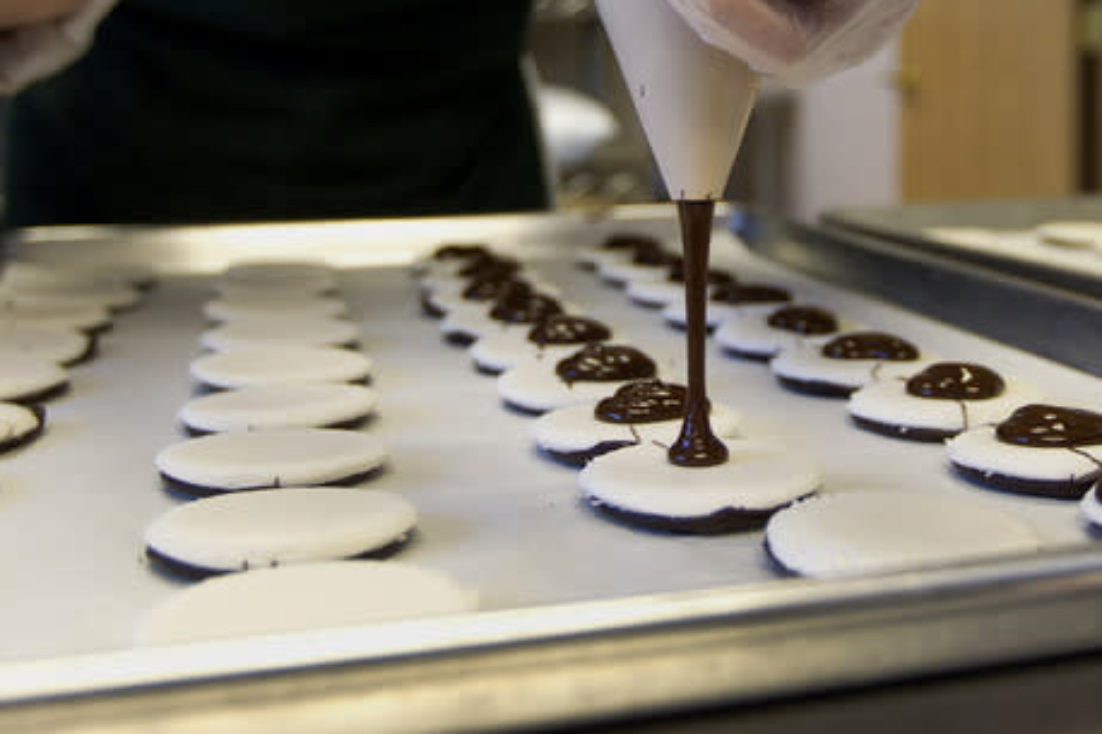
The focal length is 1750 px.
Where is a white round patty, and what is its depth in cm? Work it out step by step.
Pixel: (301, 600)
Edges: (145, 617), (472, 593)
Span in pixels = √((472 - 145)² + (617 - 593)²) = 328 px
Actual span ≈ 6.9 cm
Distance = focal length × actual span / span in pixels = 1750 × 6.9 / 328 = 36.8 cm
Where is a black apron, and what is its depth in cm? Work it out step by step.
Pixel: (297, 80)
Edges: (8, 148), (523, 27)
Span in pixels = √((523 - 8)² + (148 - 27)²) = 529 px
Actual span ≈ 27.0 cm
Distance = focal length × actual span / span in pixels = 1750 × 27.0 / 529 = 89.3 cm
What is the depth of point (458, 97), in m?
0.932
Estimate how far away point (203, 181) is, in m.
0.900
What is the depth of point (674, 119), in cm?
43.2
